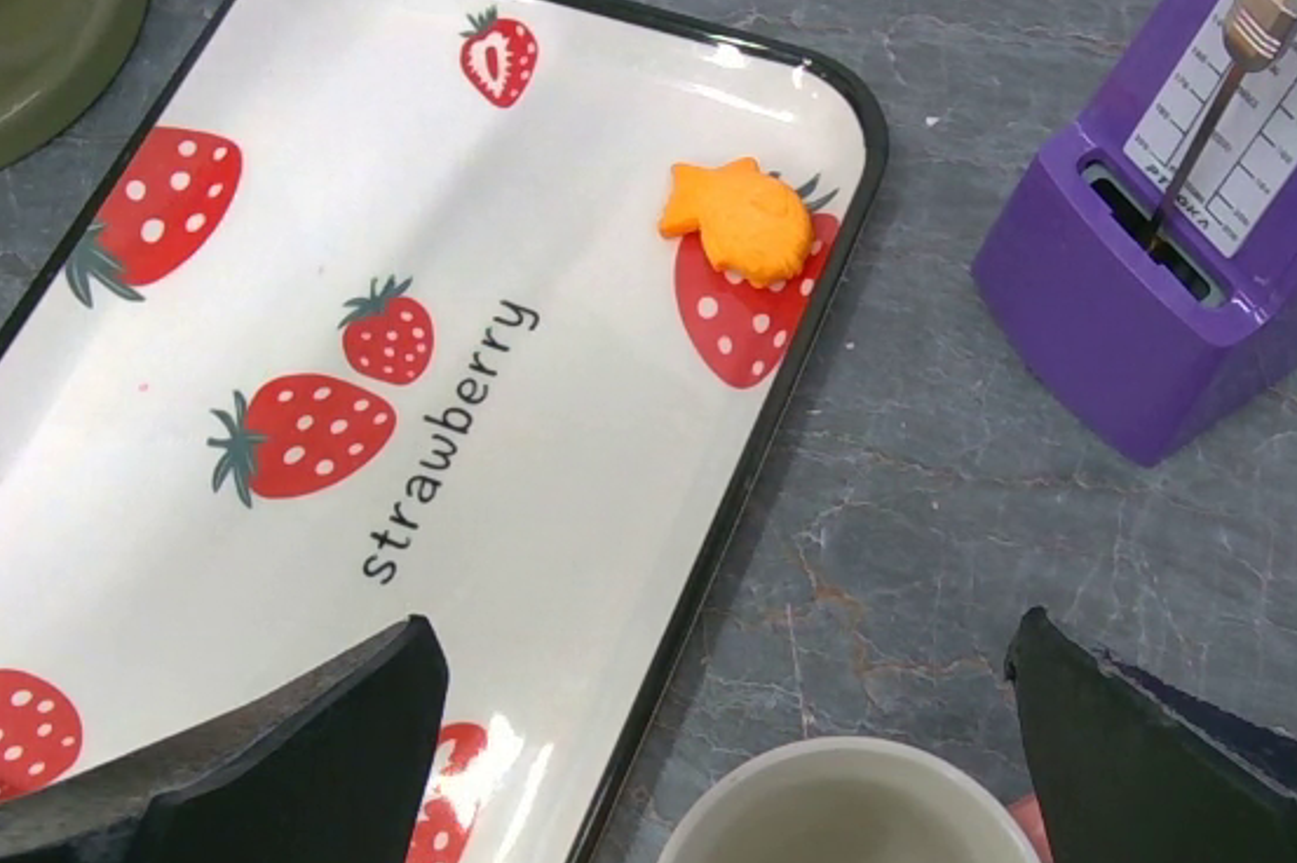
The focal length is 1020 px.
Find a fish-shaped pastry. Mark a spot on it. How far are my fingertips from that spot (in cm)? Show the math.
Where the fingertips would meet: at (725, 640), depth ≈ 15.0 cm
Fish-shaped pastry: at (737, 205), depth ≈ 34.1 cm
Forward = object depth − fingertip depth = 34.1 − 15.0 = 19.1 cm
Right of the fingertips ≈ 0.2 cm
Down from the fingertips ≈ -12.5 cm
Straight-line distance = √(forward² + right² + down²) = √(19.1² + 0.2² + (-12.5)²) = 22.8 cm
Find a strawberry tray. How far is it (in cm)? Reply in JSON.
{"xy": [371, 392], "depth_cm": 34.8}
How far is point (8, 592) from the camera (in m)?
0.33
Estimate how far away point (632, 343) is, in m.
0.35
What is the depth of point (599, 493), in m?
0.33
